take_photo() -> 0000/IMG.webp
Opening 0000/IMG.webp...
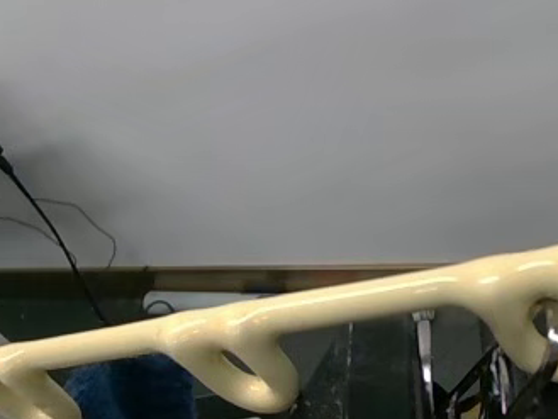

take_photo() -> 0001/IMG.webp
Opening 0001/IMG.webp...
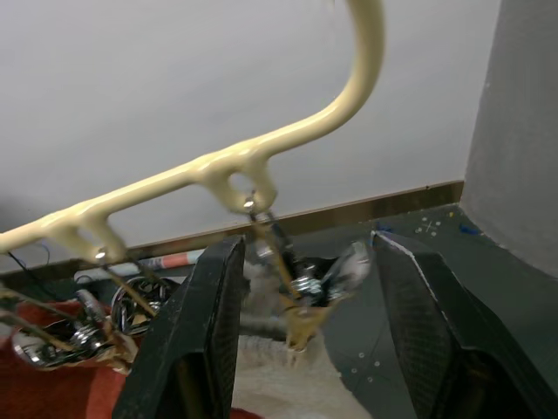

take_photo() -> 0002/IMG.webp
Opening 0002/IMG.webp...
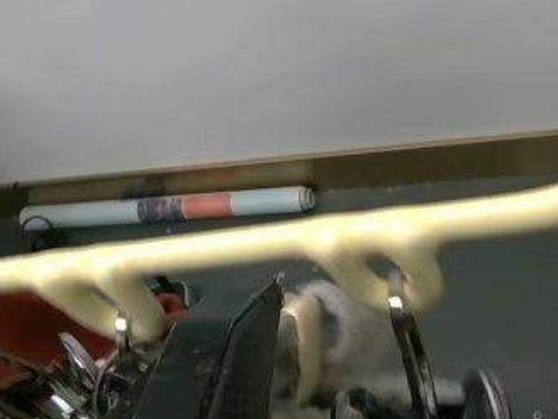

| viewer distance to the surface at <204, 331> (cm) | 8 |
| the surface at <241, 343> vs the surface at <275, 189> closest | surface at <241, 343> |
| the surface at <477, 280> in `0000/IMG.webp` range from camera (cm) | 7 |
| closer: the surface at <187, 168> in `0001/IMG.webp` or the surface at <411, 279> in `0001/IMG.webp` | surface at <411, 279> in `0001/IMG.webp` |
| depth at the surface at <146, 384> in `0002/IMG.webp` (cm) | 8 |
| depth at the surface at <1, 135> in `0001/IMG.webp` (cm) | 81 |
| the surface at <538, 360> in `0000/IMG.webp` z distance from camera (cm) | 7 |
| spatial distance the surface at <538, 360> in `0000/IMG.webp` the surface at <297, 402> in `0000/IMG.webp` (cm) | 3 |
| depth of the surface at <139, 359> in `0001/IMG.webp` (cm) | 6 |
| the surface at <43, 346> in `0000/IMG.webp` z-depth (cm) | 8 |
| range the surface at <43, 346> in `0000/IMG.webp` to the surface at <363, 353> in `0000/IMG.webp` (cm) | 4 |
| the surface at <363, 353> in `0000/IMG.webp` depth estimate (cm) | 7 |
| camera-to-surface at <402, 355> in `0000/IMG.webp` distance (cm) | 7 |
